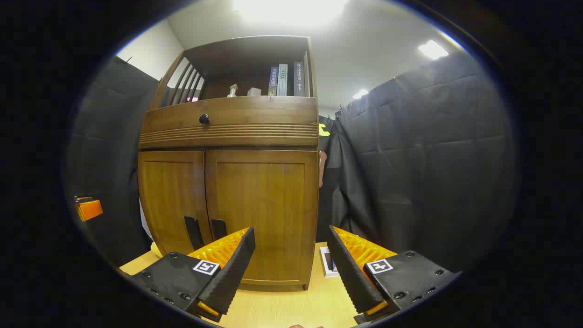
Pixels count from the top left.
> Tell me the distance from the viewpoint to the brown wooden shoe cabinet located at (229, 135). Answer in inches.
Roughly 12.7 in
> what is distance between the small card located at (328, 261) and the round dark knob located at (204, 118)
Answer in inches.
Roughly 32.3 in
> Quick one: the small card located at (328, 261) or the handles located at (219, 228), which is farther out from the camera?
The small card
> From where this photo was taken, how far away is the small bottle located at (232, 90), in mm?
Roughly 547 mm
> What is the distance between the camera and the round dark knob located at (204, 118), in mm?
Roughly 303 mm
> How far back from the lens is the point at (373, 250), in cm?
Roughly 8.2 cm
